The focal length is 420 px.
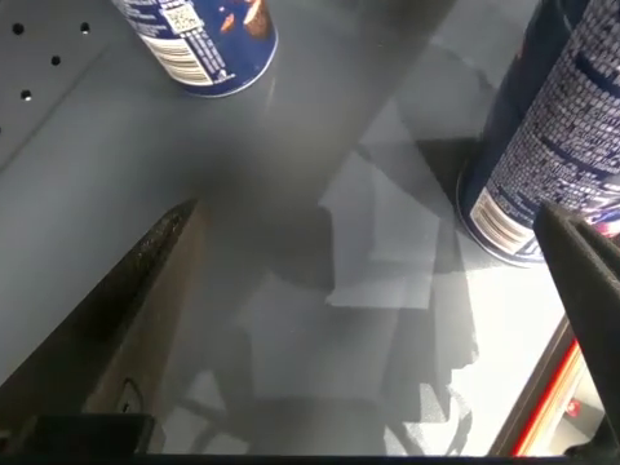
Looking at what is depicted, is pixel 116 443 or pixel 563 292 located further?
pixel 563 292

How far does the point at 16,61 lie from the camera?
0.224 meters

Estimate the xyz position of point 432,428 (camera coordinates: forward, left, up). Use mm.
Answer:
(173, -51, -82)

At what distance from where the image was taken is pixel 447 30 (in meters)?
0.227

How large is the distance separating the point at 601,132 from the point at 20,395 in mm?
122

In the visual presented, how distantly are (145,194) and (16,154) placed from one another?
85 millimetres

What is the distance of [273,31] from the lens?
23.4cm

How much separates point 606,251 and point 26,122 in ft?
0.912

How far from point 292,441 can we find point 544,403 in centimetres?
10.6

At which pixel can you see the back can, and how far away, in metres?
(203, 47), 0.196 metres

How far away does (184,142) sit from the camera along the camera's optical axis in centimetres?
23.1

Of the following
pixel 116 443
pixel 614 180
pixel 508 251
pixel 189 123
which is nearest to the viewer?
pixel 116 443

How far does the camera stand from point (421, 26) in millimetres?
229

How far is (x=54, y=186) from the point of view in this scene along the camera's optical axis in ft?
0.781

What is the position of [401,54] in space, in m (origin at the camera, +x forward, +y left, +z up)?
(0.225, -0.049, 0.095)

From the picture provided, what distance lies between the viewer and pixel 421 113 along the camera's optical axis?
21.3 cm

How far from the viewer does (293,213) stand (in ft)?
0.685
